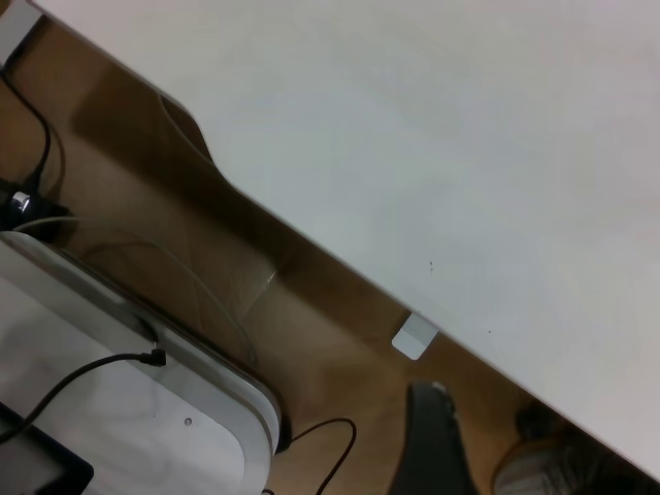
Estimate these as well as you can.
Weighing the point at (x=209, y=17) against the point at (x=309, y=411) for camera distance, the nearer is the point at (x=209, y=17).
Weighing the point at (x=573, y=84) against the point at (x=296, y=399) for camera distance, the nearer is the point at (x=573, y=84).
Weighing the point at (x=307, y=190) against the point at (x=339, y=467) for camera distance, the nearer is the point at (x=307, y=190).
